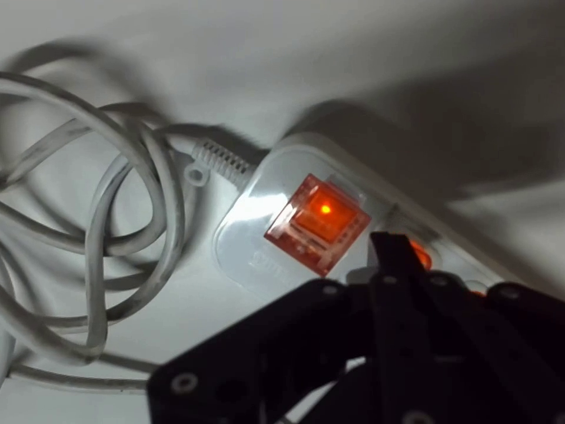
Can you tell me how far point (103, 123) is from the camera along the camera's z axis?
19.0 centimetres

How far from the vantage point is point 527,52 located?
17.7cm

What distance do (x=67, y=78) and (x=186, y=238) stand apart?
94 mm

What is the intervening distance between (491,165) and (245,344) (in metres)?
0.15

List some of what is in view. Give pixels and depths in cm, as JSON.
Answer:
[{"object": "large square red switch", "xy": [325, 212], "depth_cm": 17.7}]

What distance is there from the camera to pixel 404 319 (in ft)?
0.32

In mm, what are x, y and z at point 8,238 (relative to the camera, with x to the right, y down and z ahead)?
(-149, 15, 249)

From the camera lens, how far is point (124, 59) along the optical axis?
8.03 inches

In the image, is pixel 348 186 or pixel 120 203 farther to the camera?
pixel 120 203

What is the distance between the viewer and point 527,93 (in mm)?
182

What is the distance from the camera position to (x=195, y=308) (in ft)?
0.80

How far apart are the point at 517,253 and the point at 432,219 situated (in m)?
0.06

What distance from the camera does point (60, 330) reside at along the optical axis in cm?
24.0

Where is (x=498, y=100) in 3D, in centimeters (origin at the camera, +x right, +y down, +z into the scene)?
(9.5, -4.9, 18.5)

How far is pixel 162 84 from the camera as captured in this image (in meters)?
0.20

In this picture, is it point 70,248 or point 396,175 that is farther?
point 70,248

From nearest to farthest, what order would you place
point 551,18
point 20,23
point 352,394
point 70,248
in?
point 352,394 → point 551,18 → point 20,23 → point 70,248

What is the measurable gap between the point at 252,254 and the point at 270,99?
2.81 inches
